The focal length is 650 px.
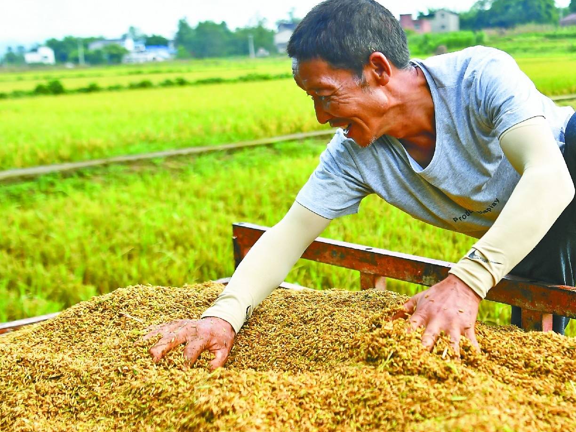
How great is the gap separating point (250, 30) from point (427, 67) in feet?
134

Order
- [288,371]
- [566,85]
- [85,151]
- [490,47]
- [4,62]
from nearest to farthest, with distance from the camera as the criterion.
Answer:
[288,371]
[490,47]
[85,151]
[566,85]
[4,62]

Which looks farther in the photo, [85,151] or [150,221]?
[85,151]

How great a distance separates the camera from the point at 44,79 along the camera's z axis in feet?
76.0

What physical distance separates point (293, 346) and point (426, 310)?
40 centimetres

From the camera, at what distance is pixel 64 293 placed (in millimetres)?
3041

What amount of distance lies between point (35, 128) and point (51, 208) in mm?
4043

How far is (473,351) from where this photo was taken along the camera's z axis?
1.23 meters

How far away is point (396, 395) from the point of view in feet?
3.58

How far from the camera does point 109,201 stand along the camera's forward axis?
4556mm

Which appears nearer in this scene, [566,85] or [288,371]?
[288,371]

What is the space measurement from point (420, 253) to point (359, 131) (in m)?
1.64

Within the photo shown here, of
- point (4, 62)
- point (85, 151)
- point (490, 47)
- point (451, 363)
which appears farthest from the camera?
point (4, 62)

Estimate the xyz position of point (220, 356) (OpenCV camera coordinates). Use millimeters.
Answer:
(-152, 318, 1493)

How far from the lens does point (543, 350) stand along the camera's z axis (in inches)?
51.0

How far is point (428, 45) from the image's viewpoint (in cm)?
1925

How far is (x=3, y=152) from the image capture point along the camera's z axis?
669 cm

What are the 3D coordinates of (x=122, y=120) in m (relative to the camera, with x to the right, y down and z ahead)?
(-2.23, -1.29, 8.93)

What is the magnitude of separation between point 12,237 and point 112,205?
74cm

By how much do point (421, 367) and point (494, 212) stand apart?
741 millimetres

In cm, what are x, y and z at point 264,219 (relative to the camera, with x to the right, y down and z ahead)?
(-14, 2, 404)

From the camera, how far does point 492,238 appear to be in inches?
51.6

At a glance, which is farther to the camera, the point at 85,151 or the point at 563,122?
the point at 85,151
